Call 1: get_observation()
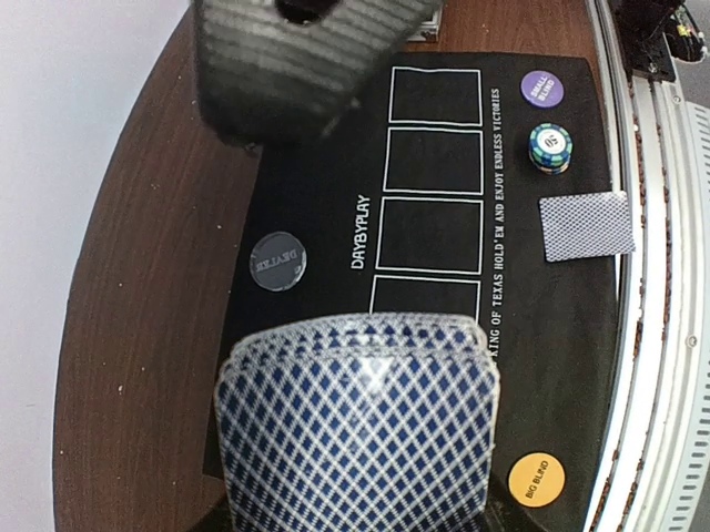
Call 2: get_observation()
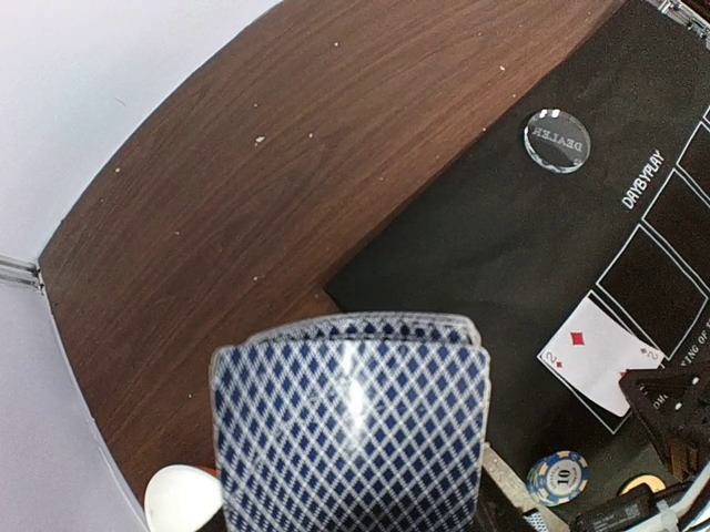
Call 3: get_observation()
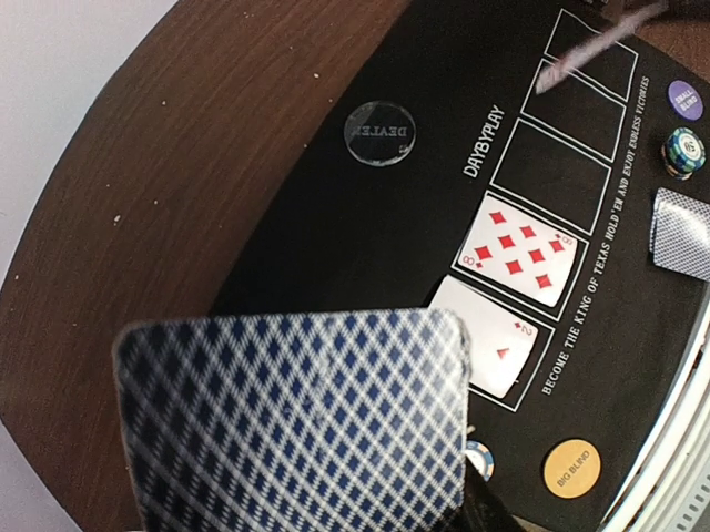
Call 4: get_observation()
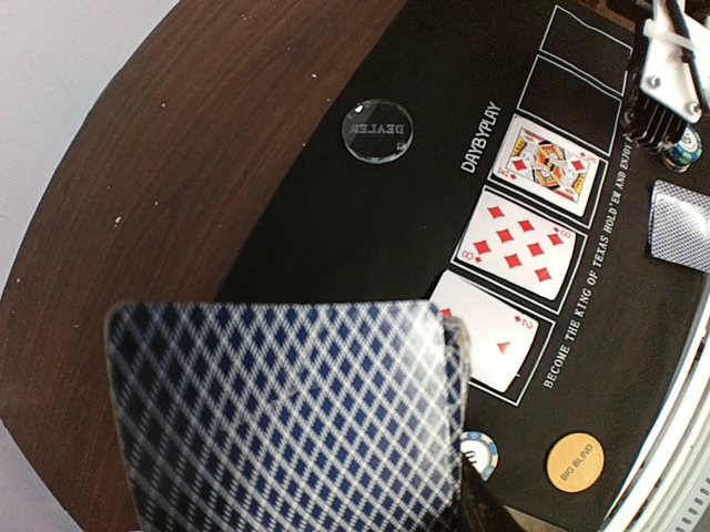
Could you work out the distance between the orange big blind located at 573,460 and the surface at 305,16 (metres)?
The distance is about 0.502 m.
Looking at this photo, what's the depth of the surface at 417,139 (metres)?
I'd estimate 0.299 m.
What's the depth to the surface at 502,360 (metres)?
Depth: 0.261 m.
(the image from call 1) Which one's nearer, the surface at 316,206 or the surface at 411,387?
The surface at 411,387 is the nearer one.
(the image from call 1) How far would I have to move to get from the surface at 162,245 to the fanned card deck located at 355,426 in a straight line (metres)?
The distance is about 0.445 m.
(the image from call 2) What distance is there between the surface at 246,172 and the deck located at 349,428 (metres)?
Just about 0.329 m.
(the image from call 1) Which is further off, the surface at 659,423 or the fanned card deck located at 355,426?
The surface at 659,423, I'd say.
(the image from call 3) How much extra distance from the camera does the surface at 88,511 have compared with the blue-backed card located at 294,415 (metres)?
0.237 m farther.
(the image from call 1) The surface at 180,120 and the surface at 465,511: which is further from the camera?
My answer is the surface at 180,120.
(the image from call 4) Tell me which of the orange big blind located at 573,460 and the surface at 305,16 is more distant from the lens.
The surface at 305,16, by depth.
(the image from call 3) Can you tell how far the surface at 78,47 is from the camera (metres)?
Approximately 0.307 m.
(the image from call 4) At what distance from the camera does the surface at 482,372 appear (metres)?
0.262 m or so.
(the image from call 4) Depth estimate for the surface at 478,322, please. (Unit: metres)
0.268 m, roughly.
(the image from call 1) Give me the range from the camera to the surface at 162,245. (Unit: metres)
Close to 0.423 m.
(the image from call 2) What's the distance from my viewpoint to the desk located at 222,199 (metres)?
0.344 m.
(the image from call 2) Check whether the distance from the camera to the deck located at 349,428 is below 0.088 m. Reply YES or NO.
YES
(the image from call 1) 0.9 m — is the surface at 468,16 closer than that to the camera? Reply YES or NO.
YES
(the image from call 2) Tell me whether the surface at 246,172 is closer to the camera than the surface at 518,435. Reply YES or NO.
NO
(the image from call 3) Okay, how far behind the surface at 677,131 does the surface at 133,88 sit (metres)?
Roughly 0.118 m.
